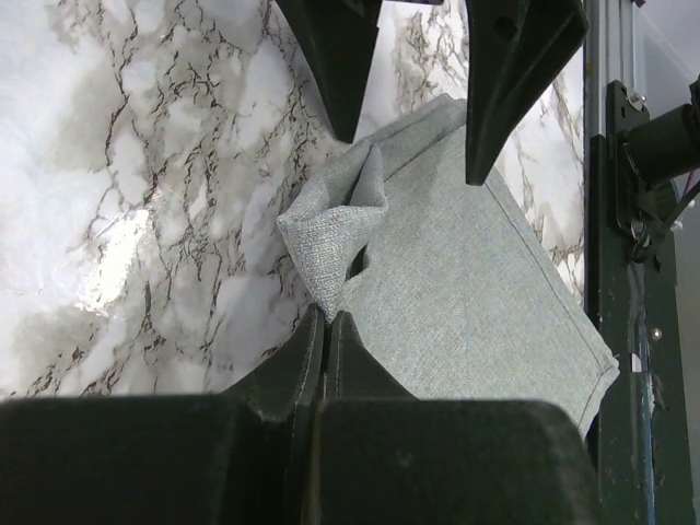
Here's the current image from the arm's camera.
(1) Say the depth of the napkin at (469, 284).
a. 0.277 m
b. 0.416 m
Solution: a.
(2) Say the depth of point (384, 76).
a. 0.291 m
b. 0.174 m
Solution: a.
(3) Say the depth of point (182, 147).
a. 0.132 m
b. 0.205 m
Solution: b.
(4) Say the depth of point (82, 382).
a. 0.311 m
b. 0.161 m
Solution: b.
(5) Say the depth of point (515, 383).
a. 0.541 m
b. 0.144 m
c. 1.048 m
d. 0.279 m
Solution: d.
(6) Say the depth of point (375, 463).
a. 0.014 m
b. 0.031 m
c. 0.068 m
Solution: b.
